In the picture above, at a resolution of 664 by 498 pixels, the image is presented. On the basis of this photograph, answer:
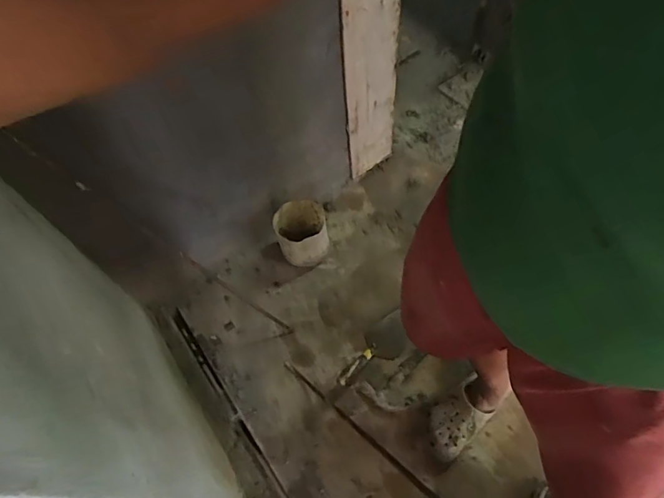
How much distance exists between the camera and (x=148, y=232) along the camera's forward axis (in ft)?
4.078

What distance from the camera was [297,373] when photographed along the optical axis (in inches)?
47.38

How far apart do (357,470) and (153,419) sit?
1.809ft

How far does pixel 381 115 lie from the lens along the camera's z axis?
145.0 cm

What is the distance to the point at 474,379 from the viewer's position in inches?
45.20

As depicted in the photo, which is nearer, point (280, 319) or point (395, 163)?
point (280, 319)

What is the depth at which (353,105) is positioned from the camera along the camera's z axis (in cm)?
134.9

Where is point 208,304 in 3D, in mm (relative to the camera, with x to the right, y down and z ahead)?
(-400, 179, 1426)

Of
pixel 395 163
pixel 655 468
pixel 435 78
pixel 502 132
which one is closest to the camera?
pixel 502 132

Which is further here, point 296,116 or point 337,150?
point 337,150

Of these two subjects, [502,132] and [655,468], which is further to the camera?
[655,468]

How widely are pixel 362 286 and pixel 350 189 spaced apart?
388 mm

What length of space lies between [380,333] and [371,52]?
81.5cm

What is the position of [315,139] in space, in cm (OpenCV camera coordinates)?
(-5.2, -34.4, 138.0)

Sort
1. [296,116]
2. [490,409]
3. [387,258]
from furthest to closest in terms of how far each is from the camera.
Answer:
[387,258] > [296,116] > [490,409]

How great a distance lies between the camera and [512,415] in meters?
1.140

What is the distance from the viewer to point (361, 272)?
4.565ft

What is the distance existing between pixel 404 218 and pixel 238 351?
0.683 meters

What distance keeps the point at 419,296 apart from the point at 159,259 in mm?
896

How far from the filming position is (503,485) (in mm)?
1044

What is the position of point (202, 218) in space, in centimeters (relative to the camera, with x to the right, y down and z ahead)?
(-39.0, -9.1, 132.3)

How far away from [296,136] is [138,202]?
1.590ft

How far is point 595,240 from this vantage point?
0.258 m
